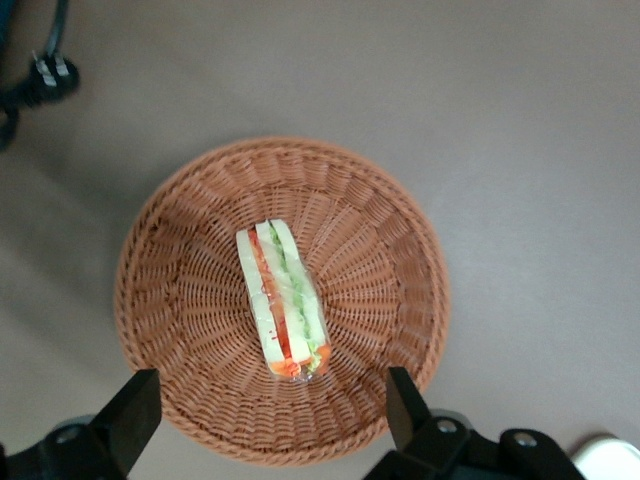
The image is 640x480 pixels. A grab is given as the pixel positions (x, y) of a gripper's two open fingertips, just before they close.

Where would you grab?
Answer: [[235, 342], [347, 307]]

